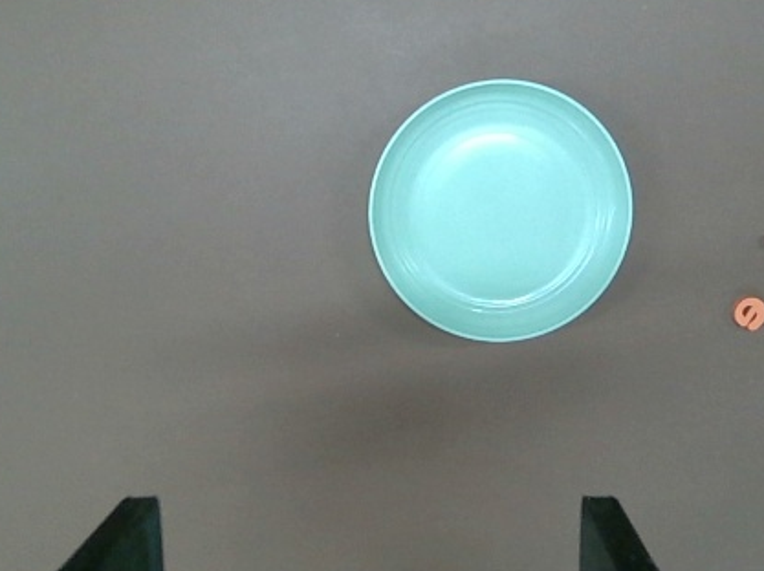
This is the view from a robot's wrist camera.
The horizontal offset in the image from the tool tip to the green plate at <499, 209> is 7.2 centimeters to the right.
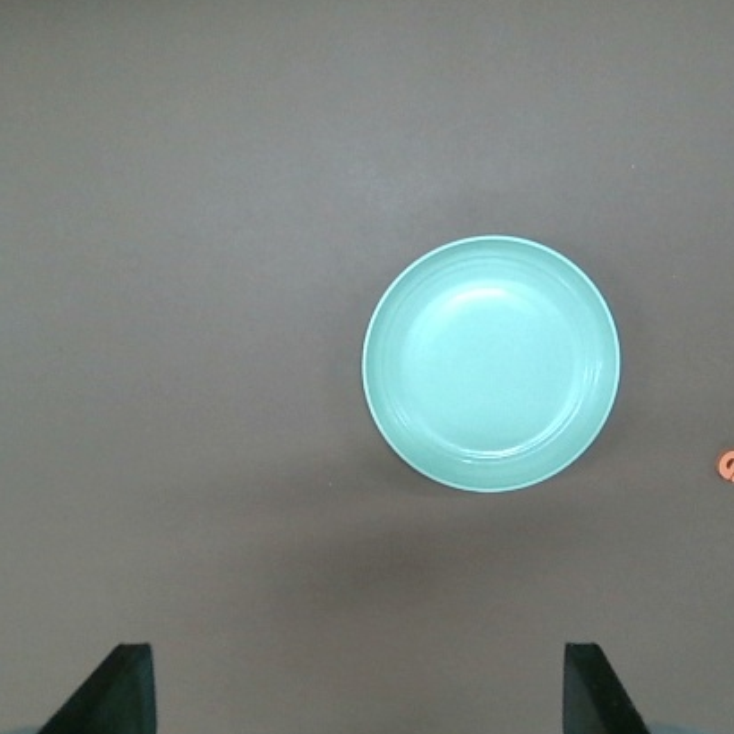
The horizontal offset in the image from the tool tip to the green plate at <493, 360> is 7.9 centimeters to the right.
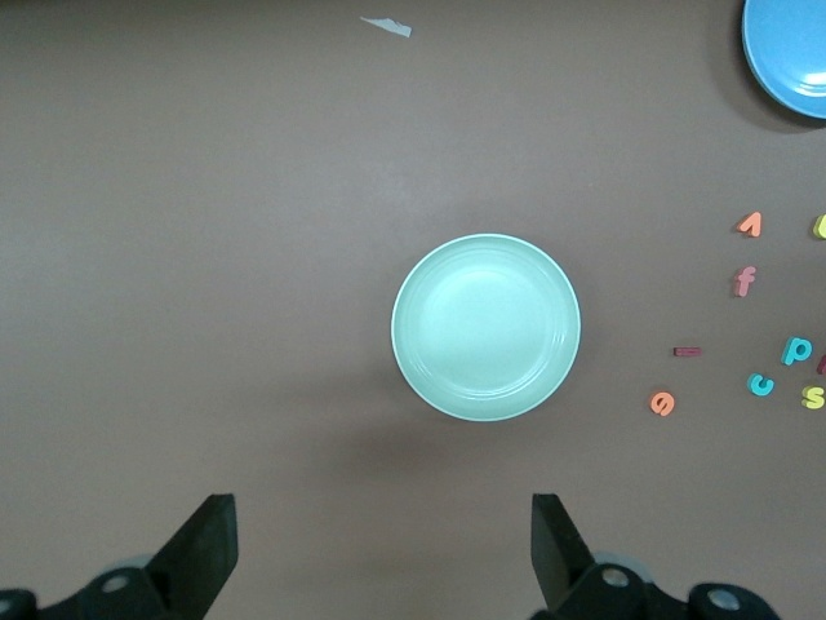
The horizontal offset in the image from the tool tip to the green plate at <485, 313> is 8.4 centimeters to the right.
